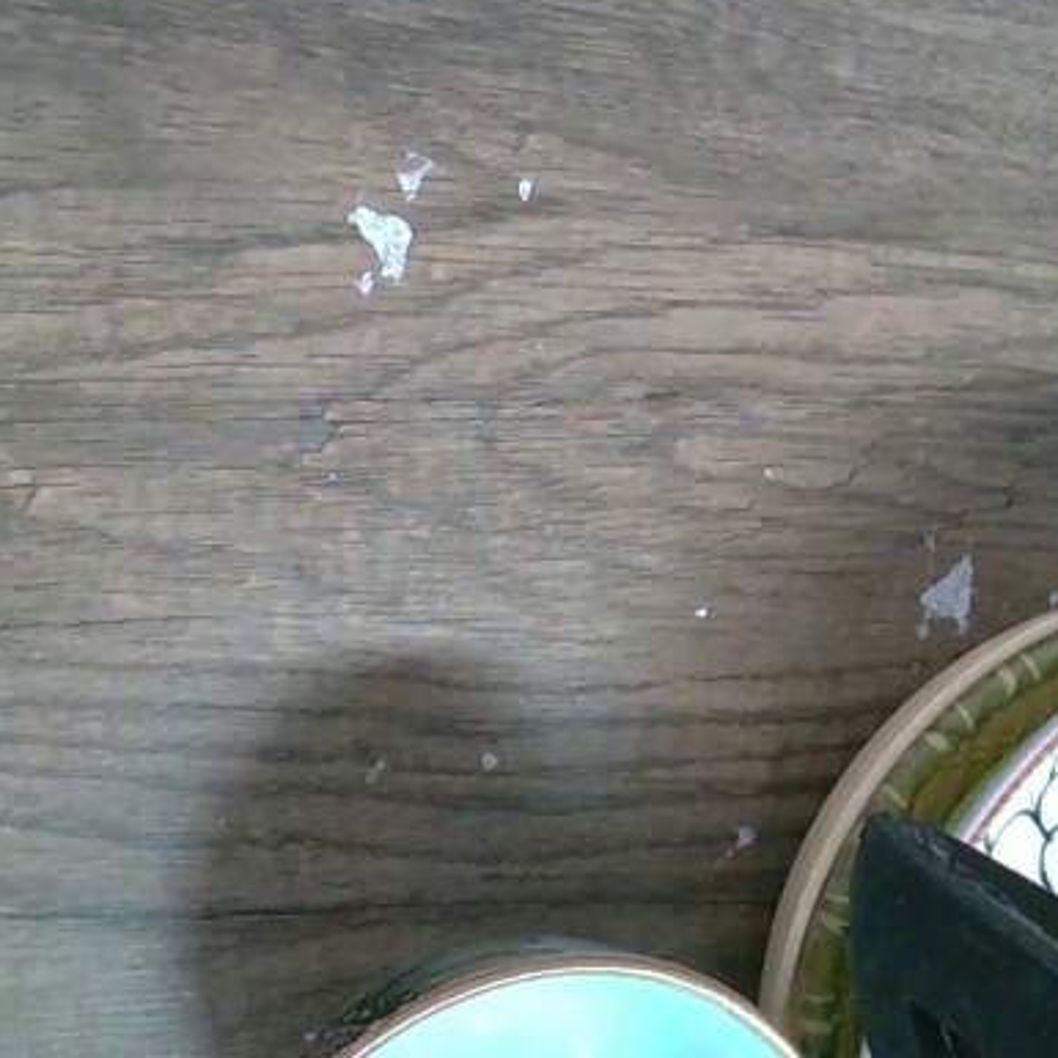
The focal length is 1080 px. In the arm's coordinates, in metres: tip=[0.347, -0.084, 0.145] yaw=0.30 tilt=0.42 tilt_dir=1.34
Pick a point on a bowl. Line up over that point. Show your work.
Bowl: at (537, 1042)
Spot straight below the gripper: (263, 614)
Error right in the image ≈ 0.051 m
Error up in the image ≈ -0.084 m
Image right, in the arm's axes = (cos(yaw), sin(yaw)) = (cos(0.30), sin(0.30)) = (0.955, 0.296)
Image up, in the arm's axes = (-sin(yaw), cos(yaw)) = (-0.296, 0.955)
Move = error right * image right + error up * image up = 0.051 * (0.955, 0.296) + (-0.084) * (-0.296, 0.955) = (0.074, -0.065) m
Target = tip + move = (0.347, -0.084) + (0.074, -0.065) = (0.421, -0.149) m
Distance to move = sqrt(0.074^2 + (-0.065)^2) = 0.098 m
Lined up to begin with (within 0.02 m)? 0.098 >= 0.02, so no
